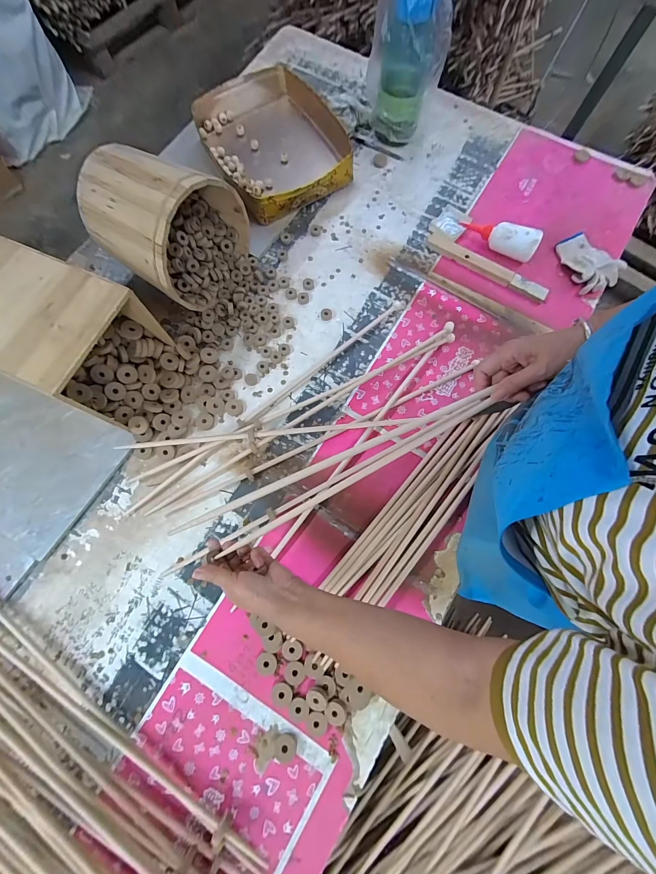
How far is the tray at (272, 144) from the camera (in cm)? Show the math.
Edges: (237, 77), (313, 202)
Actual size ≈ 35.8 cm
Apparent size = √((313 - 237)² + (202 - 77)²) = 146 px
Focal length ≈ 320 px
Depth = focal length × actual size / apparent size = 320 × 35.8 / 146 = 78.5 cm
